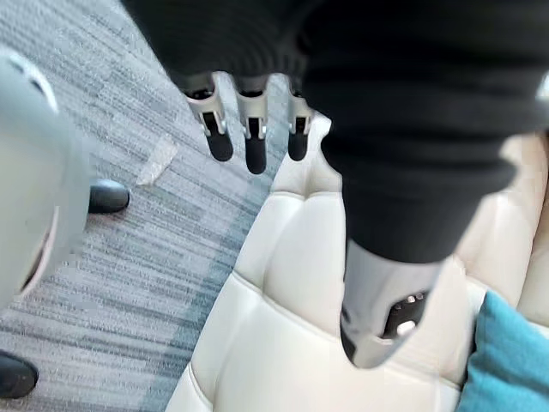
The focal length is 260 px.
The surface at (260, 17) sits 6 cm from the camera.
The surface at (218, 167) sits 66 cm from the camera.
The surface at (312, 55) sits 6 cm from the camera.
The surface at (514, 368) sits 41 cm from the camera.
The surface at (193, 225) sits 63 cm from the camera.
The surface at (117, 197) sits 55 cm from the camera.
